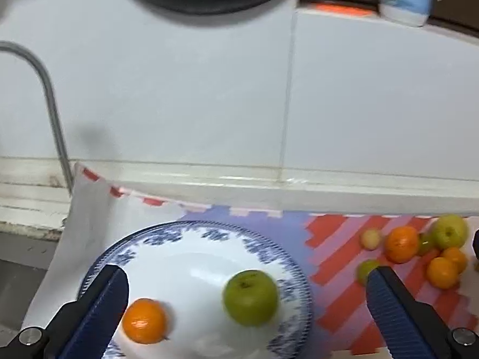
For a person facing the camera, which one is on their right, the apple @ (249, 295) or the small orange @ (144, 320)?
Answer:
the small orange
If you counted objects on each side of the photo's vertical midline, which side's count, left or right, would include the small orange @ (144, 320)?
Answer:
left
